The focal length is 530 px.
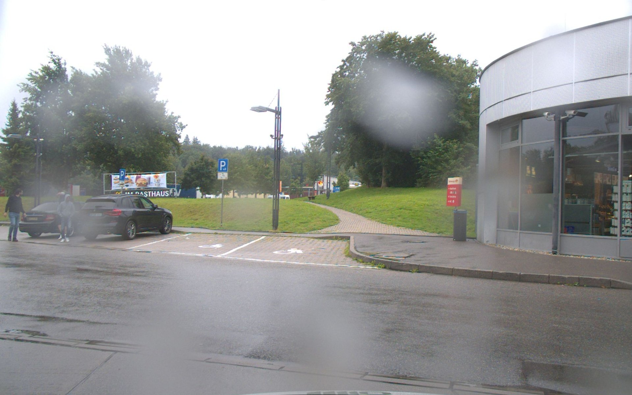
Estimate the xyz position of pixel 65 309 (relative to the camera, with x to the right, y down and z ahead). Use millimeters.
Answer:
(-3491, 1503, 7273)

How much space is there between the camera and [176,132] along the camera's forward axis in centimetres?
5472

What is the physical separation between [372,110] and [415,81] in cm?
789

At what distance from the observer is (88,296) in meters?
8.27

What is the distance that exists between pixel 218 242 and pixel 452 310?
1283 centimetres

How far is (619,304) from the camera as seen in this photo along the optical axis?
7.94m

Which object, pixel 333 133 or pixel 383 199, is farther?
pixel 333 133

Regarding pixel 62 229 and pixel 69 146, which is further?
pixel 69 146

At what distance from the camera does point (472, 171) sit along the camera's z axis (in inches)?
1621

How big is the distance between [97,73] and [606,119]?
4557cm

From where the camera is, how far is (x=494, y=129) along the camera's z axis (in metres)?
16.9

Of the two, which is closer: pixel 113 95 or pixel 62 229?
pixel 62 229

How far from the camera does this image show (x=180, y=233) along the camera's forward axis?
75.7 ft

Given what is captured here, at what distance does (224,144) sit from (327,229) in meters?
6.49

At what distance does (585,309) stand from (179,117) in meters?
51.1

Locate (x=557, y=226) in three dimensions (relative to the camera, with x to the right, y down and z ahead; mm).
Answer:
(6119, 787, 13790)

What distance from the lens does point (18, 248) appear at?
64.1 ft

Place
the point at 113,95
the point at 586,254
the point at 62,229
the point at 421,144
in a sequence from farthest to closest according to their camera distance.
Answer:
the point at 113,95 → the point at 421,144 → the point at 62,229 → the point at 586,254

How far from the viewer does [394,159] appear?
1791 inches

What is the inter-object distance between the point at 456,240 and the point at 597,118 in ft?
17.6

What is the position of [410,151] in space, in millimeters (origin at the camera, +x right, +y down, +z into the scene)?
(8393, -3856, 49758)

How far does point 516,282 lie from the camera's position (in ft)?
32.5

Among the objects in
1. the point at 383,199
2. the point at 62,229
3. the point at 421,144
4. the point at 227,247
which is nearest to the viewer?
the point at 227,247
